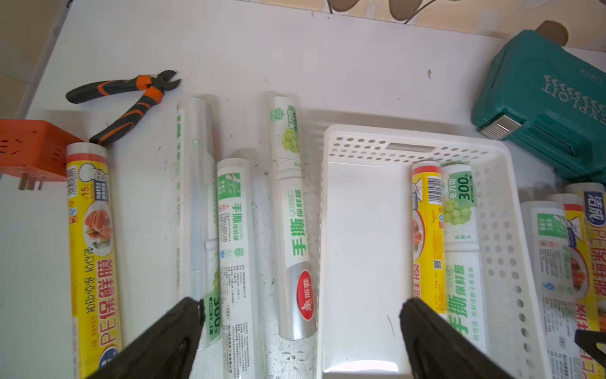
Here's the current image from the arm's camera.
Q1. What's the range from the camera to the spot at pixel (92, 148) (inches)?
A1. 11.3in.

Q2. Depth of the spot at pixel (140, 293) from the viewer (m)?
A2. 0.280m.

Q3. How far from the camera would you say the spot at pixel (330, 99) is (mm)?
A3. 373mm.

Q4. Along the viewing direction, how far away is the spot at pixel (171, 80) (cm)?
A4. 35.4cm.

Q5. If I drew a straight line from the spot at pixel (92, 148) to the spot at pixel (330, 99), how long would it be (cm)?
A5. 35.9cm.

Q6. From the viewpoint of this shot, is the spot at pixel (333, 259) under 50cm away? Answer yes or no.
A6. Yes.

